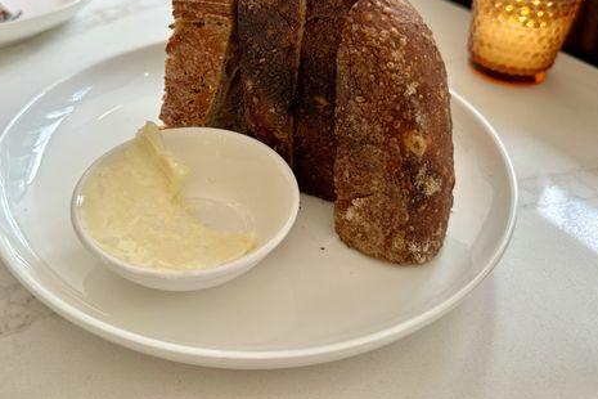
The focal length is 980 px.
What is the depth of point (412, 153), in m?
0.356
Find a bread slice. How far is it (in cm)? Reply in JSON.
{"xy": [391, 133], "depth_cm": 35.8}
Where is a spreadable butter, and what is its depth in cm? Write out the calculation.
Position in the image: (152, 211)
Edges: (98, 167), (220, 264)
Apparent size = sqrt((220 - 98)**2 + (264 - 167)**2) = 156 px
Real size ~ 5.8 cm
Depth = focal length * real size / apparent size = 980 * 5.8 / 156 = 36.4 cm
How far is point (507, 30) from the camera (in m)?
0.506
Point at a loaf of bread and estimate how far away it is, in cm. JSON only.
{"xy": [318, 74], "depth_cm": 38.7}
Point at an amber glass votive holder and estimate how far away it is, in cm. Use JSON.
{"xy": [522, 13], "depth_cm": 49.7}
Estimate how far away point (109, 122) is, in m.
0.452
